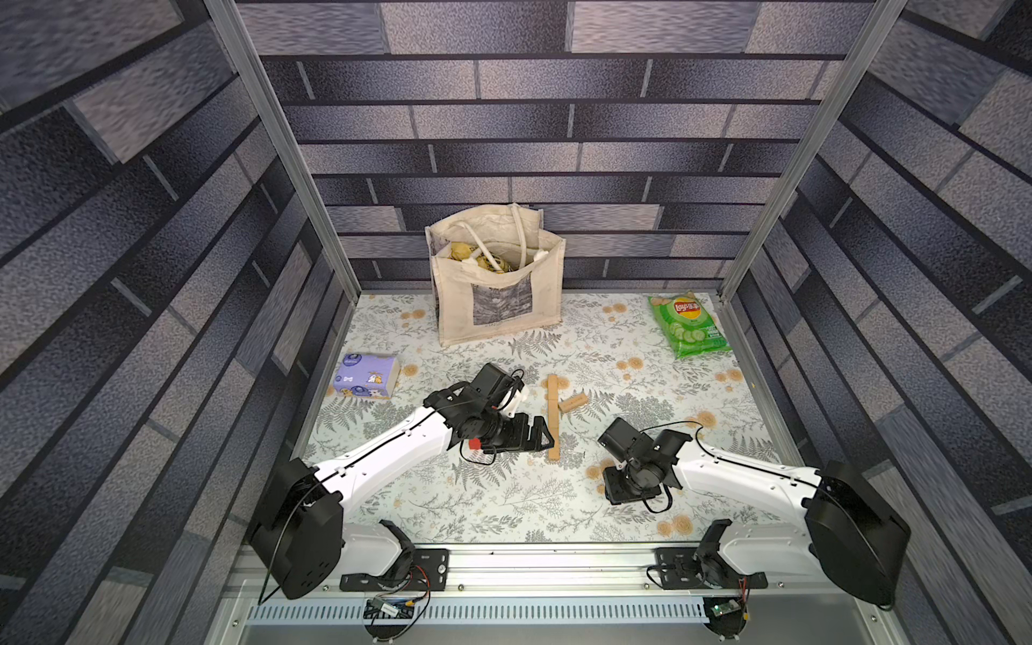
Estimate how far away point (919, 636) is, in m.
0.67
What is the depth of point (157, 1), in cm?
59.0
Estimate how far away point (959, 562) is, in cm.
60.5
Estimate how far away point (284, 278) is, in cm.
91.7
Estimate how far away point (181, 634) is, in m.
0.64
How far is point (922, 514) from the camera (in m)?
0.66
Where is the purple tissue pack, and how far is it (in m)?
(357, 375), 0.973 m
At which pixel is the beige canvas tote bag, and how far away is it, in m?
(493, 266), 0.958 m
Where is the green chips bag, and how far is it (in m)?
(684, 321), 1.070 m
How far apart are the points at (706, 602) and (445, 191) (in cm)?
105.8
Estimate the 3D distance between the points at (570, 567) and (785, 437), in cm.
63.9
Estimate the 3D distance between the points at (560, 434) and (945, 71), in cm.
93.5
